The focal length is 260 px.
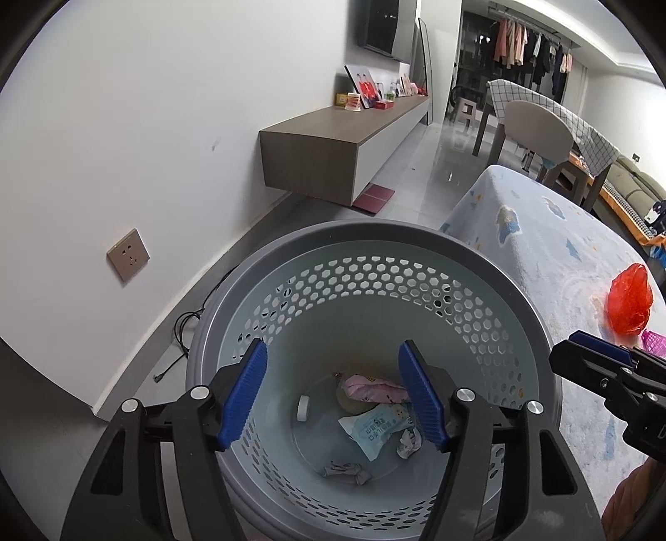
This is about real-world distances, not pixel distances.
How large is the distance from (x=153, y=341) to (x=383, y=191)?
114.1 centimetres

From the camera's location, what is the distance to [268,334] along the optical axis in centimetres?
23.3

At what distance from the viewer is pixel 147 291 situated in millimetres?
500

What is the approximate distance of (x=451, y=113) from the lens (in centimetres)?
308.9

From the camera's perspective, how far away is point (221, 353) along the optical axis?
0.15 metres

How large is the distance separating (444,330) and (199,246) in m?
0.63

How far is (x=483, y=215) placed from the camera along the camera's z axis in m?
0.42

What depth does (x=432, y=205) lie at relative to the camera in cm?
116.0

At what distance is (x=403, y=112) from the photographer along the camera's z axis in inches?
42.17

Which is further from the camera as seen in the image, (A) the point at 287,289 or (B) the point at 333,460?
(B) the point at 333,460

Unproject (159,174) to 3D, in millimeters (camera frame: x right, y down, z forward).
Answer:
(-382, -230, 430)

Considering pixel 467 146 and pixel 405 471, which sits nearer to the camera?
pixel 405 471

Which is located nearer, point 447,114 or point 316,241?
point 316,241

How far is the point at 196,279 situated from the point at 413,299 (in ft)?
2.00

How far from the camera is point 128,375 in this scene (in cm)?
45.8

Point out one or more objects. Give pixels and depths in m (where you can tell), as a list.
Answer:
- chair (537,129)
- black cable (183,333)
- grey basket (375,233): 0.236 m
- pink wrapper (375,385): 0.320 m
- light blue wrapper (375,431): 0.293 m
- red bag (629,304)

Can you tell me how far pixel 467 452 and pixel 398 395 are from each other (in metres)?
0.32

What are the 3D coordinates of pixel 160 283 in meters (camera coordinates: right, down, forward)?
(-0.434, 0.012, 0.537)
